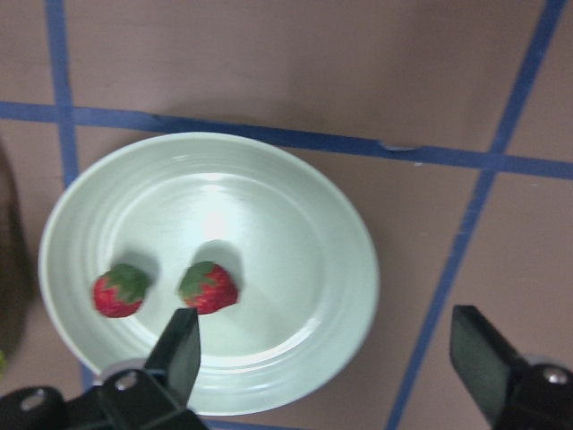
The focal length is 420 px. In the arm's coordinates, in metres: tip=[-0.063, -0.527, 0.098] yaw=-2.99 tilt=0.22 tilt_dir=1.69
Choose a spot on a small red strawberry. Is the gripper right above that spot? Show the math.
Small red strawberry: at (208, 288)
Where the gripper would land: (318, 219)
Gap right in the image: about -0.064 m
Gap up in the image: about -0.037 m
Image right, in the arm's axes = (cos(yaw), sin(yaw)) = (cos(-2.99), sin(-2.99)) = (-0.989, -0.151)
Image up, in the arm's axes = (-sin(yaw), cos(yaw)) = (0.151, -0.989)
Move = gap right * image right + gap up * image up = -0.064 * (-0.989, -0.151) + (-0.037) * (0.151, -0.989) = (0.058, 0.046) m
New position = tip + move = (-0.063, -0.527) + (0.058, 0.046) = (-0.005, -0.481) m
Distance to move = sqrt(0.058^2 + 0.046^2) = 0.074 m
Lined up (within 0.02 m)? 0.074 >= 0.02, so no
